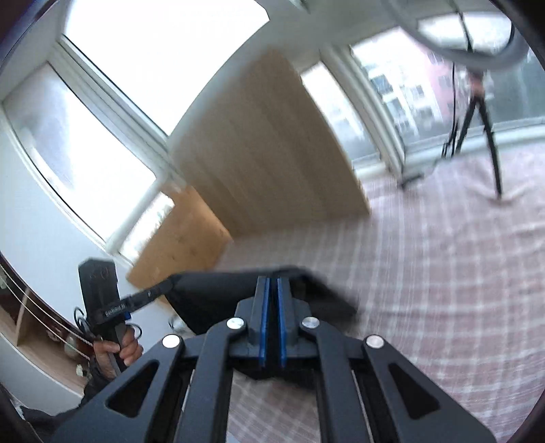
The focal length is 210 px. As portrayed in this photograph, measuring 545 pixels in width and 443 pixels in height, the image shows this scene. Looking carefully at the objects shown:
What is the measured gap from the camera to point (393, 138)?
441mm

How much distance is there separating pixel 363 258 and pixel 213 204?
0.483 meters

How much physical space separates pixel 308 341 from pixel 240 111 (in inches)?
18.06

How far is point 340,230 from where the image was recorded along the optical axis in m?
0.433

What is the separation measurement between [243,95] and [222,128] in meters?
0.101

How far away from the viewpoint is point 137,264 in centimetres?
59.9

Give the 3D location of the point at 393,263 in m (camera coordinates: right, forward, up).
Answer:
(0.193, 0.292, -0.059)

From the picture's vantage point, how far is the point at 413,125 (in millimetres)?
400

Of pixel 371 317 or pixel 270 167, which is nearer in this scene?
pixel 371 317

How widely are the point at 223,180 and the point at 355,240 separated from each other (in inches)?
14.94

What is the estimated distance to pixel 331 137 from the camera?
0.372m

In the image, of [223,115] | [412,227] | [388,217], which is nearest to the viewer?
[412,227]

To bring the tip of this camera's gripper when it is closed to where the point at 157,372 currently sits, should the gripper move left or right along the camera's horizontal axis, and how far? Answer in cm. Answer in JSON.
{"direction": "left", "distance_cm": 3.8}

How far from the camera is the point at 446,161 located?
30.4 centimetres

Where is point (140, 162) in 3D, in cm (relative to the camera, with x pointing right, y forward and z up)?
(-53.3, 69.5, 26.2)

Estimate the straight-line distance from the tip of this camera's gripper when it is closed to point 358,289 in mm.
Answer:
240

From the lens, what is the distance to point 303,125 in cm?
38.0

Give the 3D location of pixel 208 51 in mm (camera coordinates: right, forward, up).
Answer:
(-178, 406, 482)

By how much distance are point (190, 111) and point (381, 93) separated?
0.480 meters

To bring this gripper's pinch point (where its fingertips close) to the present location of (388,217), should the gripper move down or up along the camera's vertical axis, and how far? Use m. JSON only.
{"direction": "up", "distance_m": 0.055}

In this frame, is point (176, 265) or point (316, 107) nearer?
point (316, 107)

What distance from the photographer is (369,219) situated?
38.9 cm

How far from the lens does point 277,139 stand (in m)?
0.422

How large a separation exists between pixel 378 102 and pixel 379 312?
1.514 feet

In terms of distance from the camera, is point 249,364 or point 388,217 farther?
point 388,217

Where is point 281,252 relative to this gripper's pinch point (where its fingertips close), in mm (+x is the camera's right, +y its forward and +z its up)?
(22, 404, -28)

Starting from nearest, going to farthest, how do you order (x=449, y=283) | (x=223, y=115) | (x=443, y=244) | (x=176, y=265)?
(x=449, y=283), (x=443, y=244), (x=223, y=115), (x=176, y=265)
